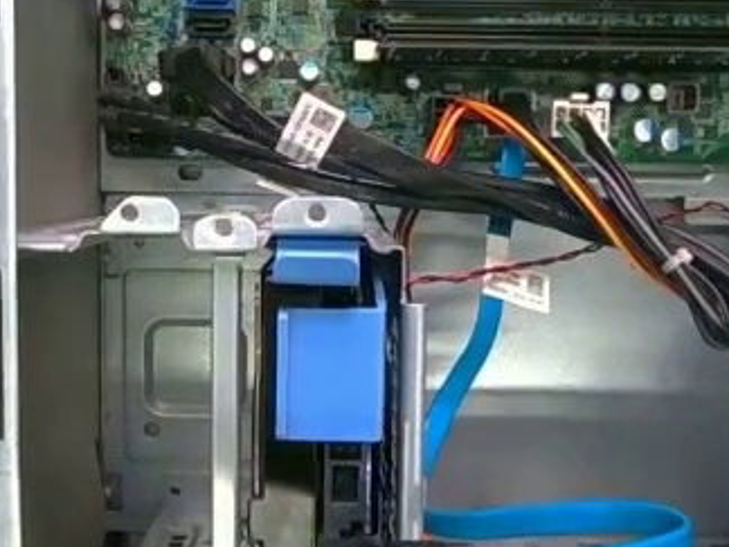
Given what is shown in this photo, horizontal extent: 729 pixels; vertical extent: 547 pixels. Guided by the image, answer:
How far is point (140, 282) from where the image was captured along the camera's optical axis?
0.33m

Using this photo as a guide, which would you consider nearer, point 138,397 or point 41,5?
point 41,5

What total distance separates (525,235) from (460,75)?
2.55 inches

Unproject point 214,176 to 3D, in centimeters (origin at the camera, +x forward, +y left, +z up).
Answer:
(32.2, 5.5, 3.5)

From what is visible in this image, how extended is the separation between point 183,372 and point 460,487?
0.11 meters

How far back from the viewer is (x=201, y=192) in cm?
32.3

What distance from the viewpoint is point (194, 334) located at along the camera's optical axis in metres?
0.33

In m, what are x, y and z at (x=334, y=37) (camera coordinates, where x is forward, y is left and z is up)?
(0.307, 0.011, 0.082)

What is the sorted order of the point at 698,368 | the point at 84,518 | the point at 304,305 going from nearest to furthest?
1. the point at 304,305
2. the point at 84,518
3. the point at 698,368

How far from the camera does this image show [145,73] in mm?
304

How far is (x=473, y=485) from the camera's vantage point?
0.35 meters

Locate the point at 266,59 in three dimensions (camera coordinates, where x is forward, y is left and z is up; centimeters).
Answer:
(30.1, 3.4, 7.3)

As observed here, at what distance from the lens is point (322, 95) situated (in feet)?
1.01

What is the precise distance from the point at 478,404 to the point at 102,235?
0.653ft

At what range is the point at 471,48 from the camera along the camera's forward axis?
29.6cm

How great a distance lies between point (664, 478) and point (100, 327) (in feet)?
0.72

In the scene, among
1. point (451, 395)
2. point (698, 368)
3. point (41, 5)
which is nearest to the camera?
point (41, 5)

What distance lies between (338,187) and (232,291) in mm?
85

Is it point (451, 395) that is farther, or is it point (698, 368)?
point (698, 368)

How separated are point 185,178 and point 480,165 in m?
0.10

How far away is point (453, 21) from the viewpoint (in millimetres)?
302

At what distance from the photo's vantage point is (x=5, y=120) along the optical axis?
6.27 inches

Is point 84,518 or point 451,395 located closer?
point 451,395
